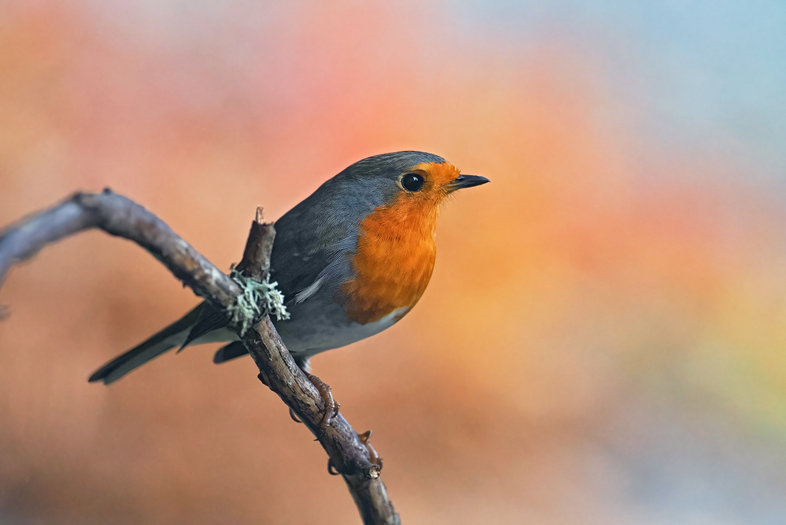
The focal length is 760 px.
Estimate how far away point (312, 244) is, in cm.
24.3
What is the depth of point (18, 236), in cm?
14.1
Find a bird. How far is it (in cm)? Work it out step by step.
Position in the image: (337, 261)
Edge pixels: (89, 380), (479, 176)
Apparent size = √((479 − 89)² + (380 − 176)²) = 440 px
Real size ≈ 14.3 cm
Depth = focal length × real size / apparent size = 760 × 14.3 / 440 = 24.7 cm
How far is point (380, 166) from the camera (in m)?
0.258
